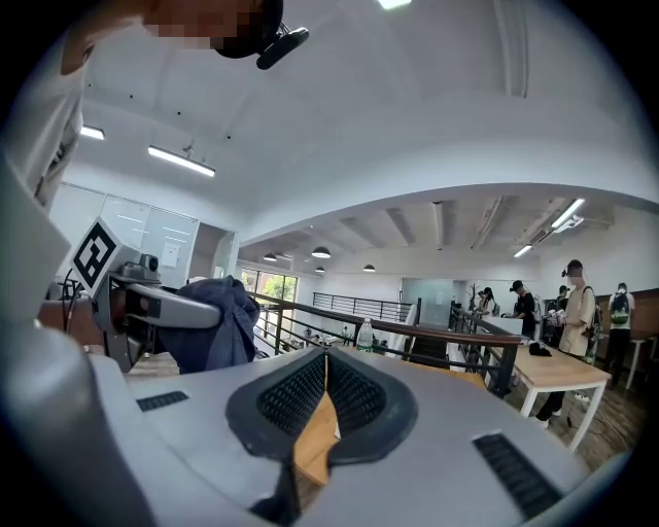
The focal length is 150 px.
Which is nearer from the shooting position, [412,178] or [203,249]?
[412,178]

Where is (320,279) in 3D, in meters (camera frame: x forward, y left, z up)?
(7.018, 0.387, -0.450)

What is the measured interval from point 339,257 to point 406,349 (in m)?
4.432

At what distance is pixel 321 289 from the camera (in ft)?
23.287

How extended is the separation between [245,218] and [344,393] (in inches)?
163.89

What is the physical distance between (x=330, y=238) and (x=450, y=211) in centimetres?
389.2

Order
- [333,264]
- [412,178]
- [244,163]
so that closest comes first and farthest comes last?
[412,178] < [244,163] < [333,264]

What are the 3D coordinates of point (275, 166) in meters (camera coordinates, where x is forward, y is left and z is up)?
(2.742, 1.101, 2.122)

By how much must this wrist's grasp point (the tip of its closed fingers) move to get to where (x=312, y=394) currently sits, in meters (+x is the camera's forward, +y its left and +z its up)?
(-0.023, 0.004, -0.028)

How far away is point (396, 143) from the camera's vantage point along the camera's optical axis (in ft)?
4.564

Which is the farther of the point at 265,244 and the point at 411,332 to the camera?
the point at 265,244

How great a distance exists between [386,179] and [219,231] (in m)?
3.867

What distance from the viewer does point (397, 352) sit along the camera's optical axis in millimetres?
1110

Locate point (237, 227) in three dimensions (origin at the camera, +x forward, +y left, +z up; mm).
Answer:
(3323, 2191, 996)

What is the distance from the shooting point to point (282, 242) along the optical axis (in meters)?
5.910

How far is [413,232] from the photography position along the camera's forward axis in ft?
15.277

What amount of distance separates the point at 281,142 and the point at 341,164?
4.335ft

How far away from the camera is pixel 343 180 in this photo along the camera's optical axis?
1.753 meters

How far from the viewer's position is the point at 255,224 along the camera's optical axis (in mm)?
3099

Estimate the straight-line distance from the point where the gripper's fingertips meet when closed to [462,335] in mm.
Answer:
1256

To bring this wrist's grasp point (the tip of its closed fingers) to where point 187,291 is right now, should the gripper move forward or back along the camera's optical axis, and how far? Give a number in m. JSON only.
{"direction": "forward", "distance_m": 0.034}

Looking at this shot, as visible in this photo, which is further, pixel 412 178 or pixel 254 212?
pixel 254 212

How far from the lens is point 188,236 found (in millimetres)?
2582

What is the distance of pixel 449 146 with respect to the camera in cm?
103.2

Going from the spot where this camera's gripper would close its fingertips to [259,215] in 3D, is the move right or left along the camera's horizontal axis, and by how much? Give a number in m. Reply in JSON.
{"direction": "left", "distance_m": 1.475}

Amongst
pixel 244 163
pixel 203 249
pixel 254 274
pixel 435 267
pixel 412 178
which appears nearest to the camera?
pixel 412 178

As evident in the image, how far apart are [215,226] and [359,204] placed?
10.518 feet
